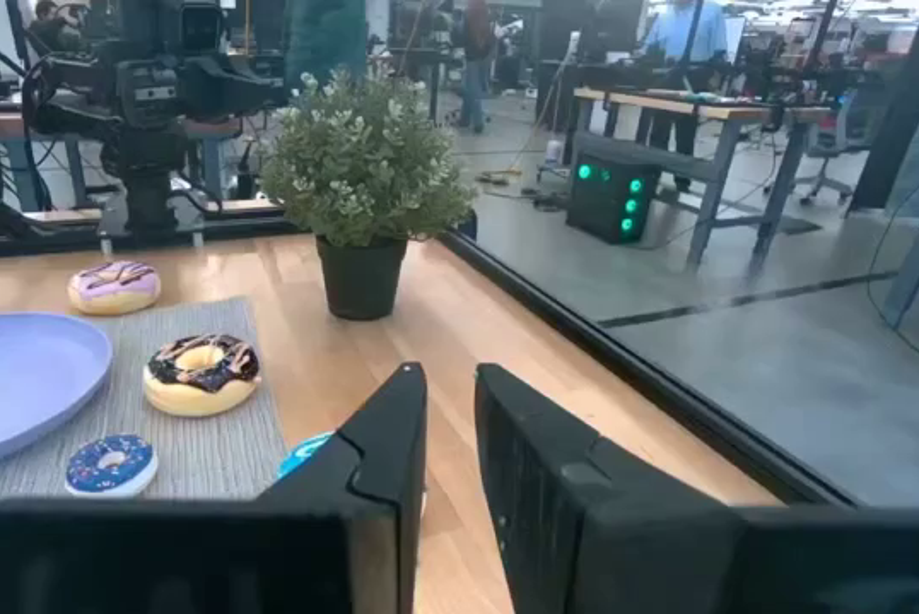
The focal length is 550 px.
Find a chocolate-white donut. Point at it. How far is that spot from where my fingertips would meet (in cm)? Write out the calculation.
Where the fingertips would meet: at (445, 403), depth ≈ 10.9 cm
Chocolate-white donut: at (202, 371), depth ≈ 38.9 cm
Forward = object depth − fingertip depth = 38.9 − 10.9 = 28.0 cm
Right of the fingertips ≈ -14.4 cm
Down from the fingertips ≈ 2.6 cm
Total distance = √(forward² + right² + down²) = √(28.0² + (-14.4)² + 2.6²) = 31.6 cm
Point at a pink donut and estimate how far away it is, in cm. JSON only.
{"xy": [113, 284], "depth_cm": 52.4}
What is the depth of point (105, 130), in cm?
62.6
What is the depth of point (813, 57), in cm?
306.3
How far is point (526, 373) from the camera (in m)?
0.46
